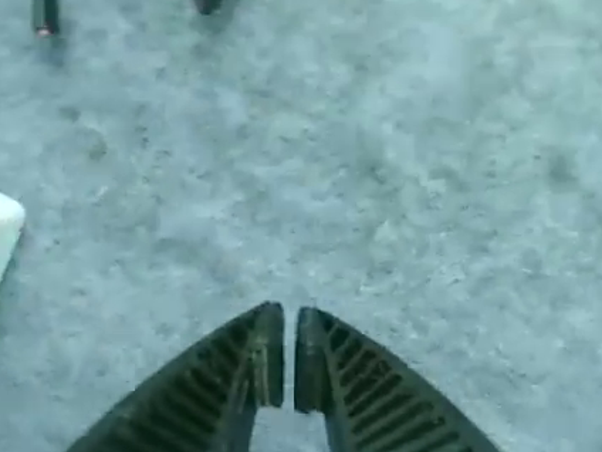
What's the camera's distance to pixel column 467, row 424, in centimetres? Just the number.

9.4

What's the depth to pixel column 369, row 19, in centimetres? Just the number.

15.1

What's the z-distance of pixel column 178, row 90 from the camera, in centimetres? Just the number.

15.5

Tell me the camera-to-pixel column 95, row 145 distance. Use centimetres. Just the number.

15.8

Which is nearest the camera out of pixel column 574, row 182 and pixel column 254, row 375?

pixel column 254, row 375

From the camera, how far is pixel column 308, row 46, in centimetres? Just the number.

15.2

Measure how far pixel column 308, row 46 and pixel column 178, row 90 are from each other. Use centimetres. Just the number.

3.3

